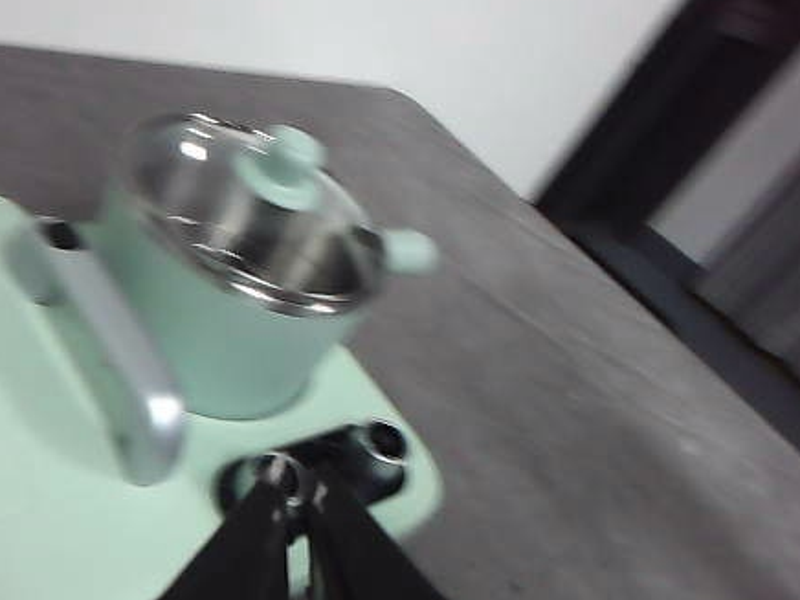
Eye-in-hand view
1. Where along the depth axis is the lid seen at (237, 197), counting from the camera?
0.457 metres or so.
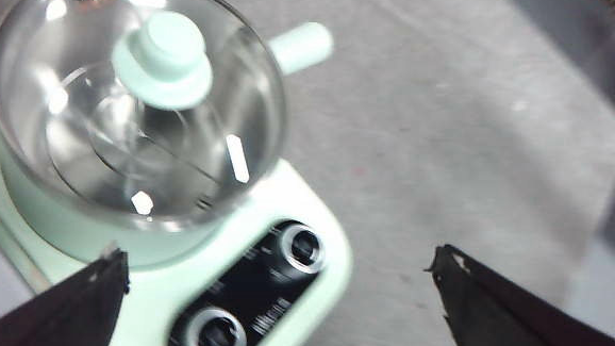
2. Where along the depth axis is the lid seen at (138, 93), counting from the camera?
0.236 metres or so.
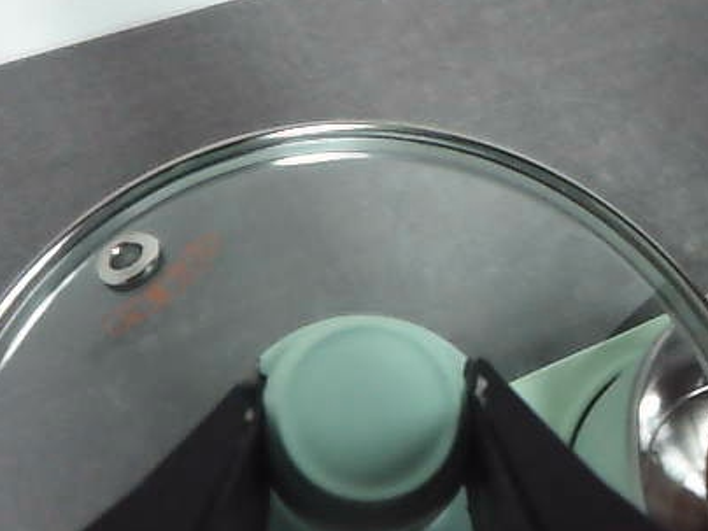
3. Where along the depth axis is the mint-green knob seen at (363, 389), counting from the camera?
0.108 metres or so.
